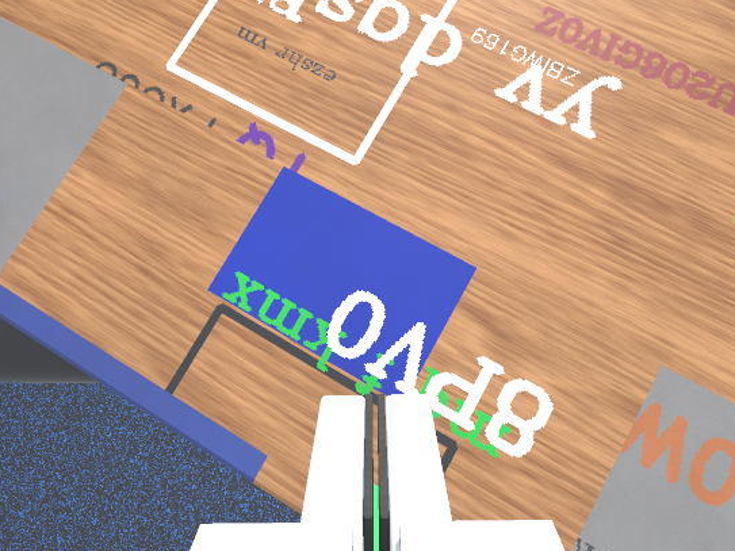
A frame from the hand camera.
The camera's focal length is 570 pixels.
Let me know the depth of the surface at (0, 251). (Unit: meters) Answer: Estimated at 0.228 meters.
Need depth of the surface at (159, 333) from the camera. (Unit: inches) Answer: I'd estimate 8.5 inches.
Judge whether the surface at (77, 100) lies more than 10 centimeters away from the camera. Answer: yes
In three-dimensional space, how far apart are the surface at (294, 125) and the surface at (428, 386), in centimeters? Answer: Somewhere around 11.4 centimeters.
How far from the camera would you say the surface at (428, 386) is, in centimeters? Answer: Depth: 20.1 centimeters.
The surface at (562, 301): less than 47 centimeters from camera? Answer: yes
